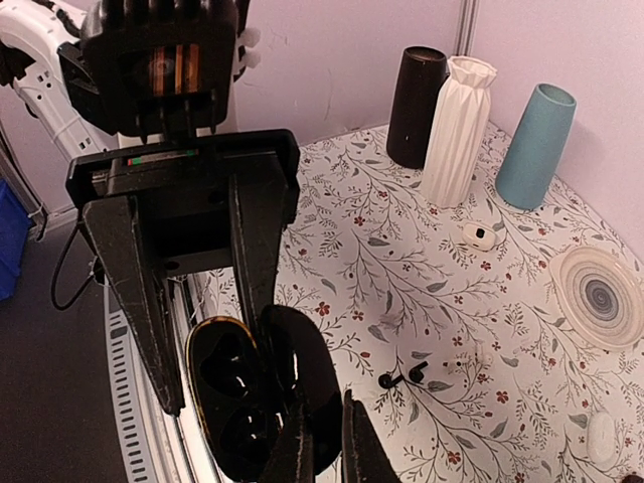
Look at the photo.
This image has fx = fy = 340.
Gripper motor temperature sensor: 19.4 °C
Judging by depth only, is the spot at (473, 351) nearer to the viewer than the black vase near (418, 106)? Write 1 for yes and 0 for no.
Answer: 1
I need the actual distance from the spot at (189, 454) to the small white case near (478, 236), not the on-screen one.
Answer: The real-world distance between the spot at (189, 454) and the small white case near (478, 236) is approximately 48.9 centimeters.
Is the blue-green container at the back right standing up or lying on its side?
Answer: Standing upright
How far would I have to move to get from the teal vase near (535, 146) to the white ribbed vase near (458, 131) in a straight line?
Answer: The vector from the teal vase near (535, 146) to the white ribbed vase near (458, 131) has a length of 14.4 centimeters.
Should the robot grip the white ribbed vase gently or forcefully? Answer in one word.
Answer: Gently
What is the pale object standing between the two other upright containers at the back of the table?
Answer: A white ribbed vase
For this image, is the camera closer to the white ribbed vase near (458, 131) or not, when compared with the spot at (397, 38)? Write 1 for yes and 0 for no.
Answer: 1
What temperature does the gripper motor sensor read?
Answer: 19.4 °C
